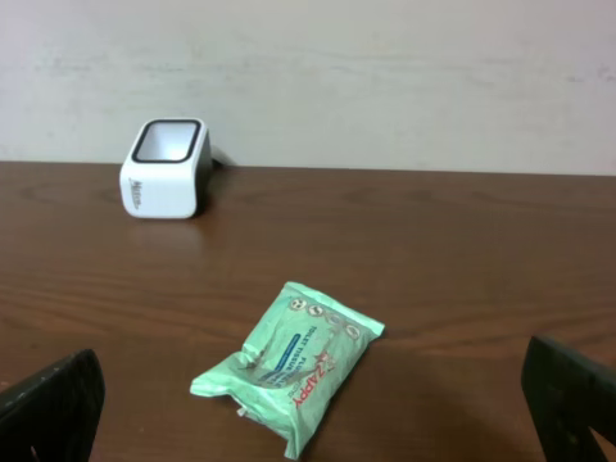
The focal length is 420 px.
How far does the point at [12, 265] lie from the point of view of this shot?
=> The camera sees the point at [12, 265] at a depth of 41.7 cm.
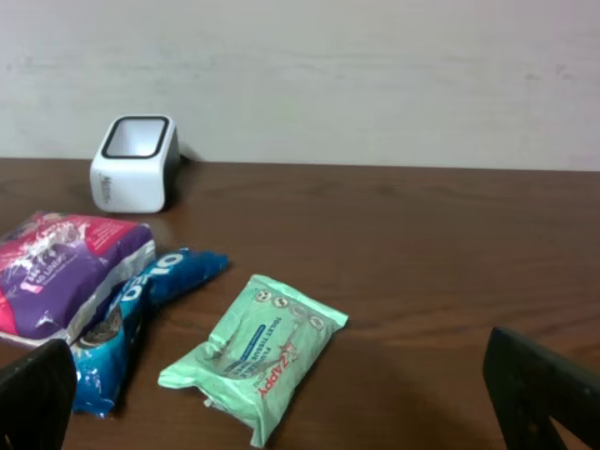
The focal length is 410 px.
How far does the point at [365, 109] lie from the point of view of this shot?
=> The camera sees the point at [365, 109] at a depth of 56.9 cm.
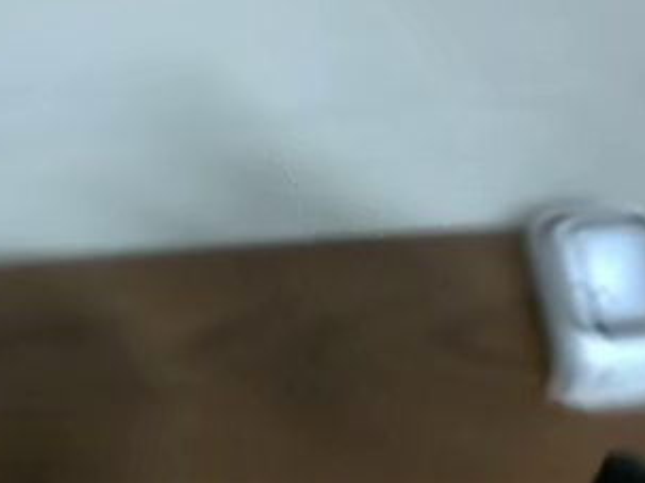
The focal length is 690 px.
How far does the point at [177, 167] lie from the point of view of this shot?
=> The camera sees the point at [177, 167] at a depth of 53.6 cm.
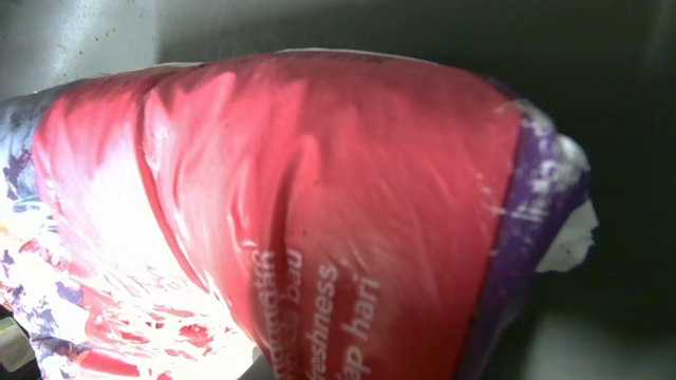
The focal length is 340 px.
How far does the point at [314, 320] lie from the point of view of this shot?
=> The camera sees the point at [314, 320] at a depth of 6.5 cm.
